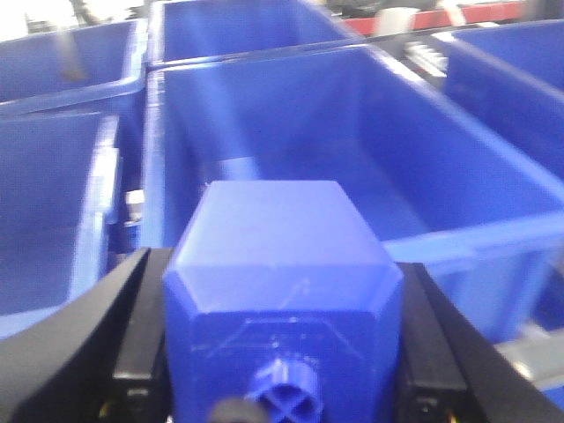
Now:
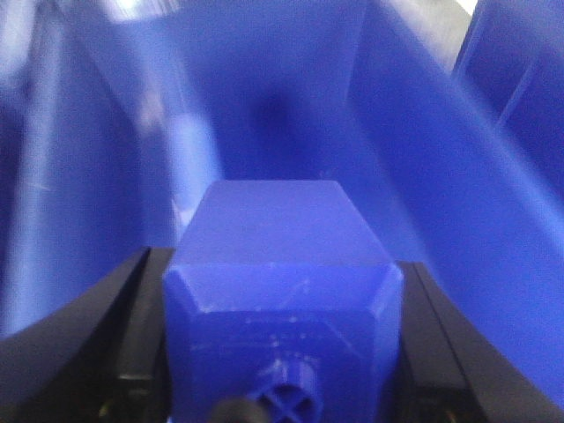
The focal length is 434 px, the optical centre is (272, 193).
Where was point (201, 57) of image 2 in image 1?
[248, 112]
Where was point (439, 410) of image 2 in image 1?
on the gripper
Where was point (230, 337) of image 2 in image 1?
moved
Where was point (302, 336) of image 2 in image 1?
moved
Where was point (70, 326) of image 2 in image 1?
on the gripper
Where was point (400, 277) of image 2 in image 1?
on the gripper
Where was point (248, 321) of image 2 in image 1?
moved
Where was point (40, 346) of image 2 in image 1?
on the gripper
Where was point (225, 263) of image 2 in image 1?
moved
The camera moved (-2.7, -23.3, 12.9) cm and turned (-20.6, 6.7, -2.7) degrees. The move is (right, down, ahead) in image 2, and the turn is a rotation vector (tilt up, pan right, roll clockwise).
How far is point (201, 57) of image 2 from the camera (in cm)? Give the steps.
Same point in image 1: (248, 112)
Lens distortion: small
Without the rotation = (248, 112) rotated by (20.6, -6.7, 2.7) degrees = (197, -75)
Disparity in y = -75 − 57 = -132 px
Pixels from centre = -75 − 193 = -268 px
Depth = (focal length × move down − pixels from centre × move ahead) ÷ disparity = (434 × (-23.3) − (-268) × 12.9) ÷ (-132) = (-10112.2 − (-3457.2)) ÷ (-132) = -6655 ÷ (-132) = 50.4 cm
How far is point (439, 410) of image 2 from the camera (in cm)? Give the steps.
Same point in image 1: it moves with the camera, so can't triangulate
Depth by eye ≈ 6.7 cm
